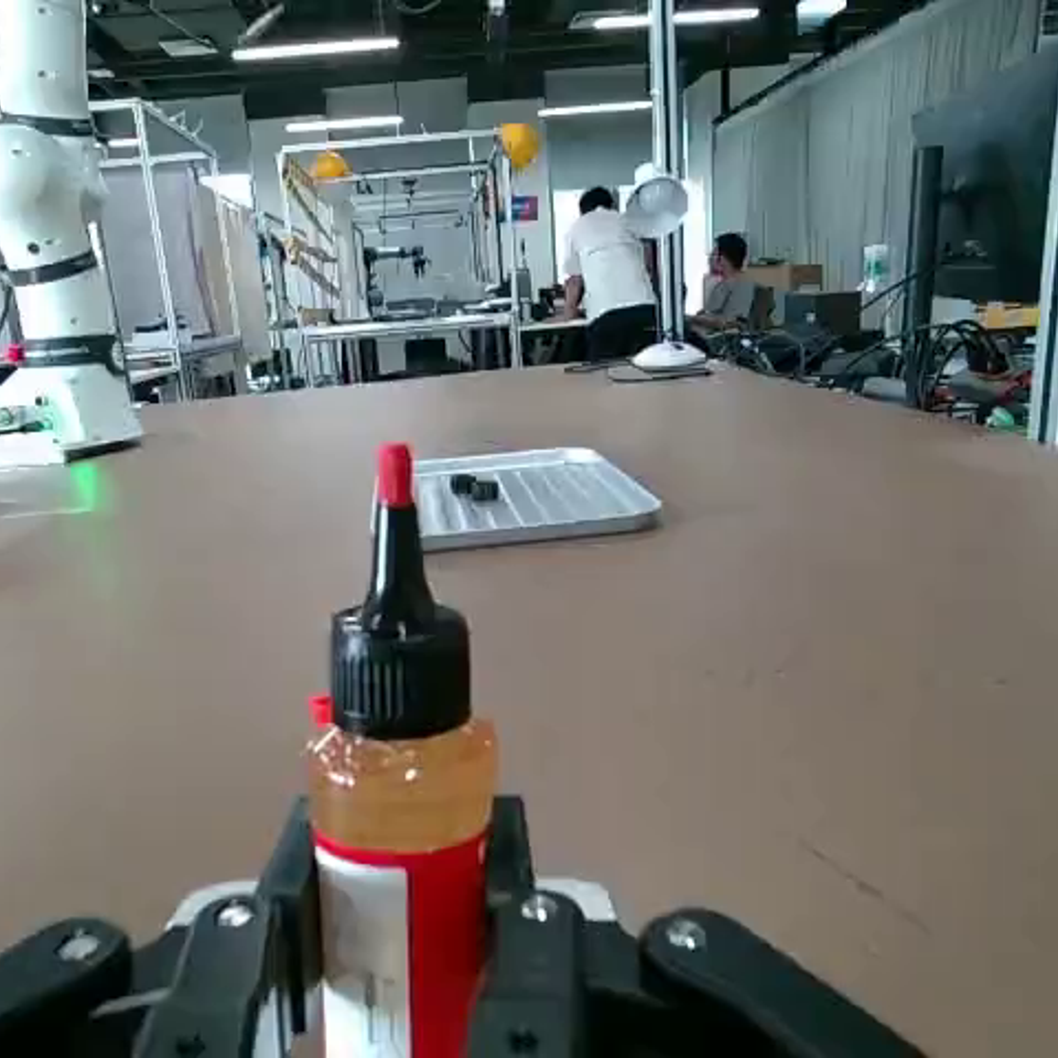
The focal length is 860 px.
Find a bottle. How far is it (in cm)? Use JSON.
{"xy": [402, 765], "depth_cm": 12.1}
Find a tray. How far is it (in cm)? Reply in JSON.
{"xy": [563, 494], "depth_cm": 65.4}
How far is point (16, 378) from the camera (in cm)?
108.3
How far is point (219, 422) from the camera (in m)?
1.34
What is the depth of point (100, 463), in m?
1.04
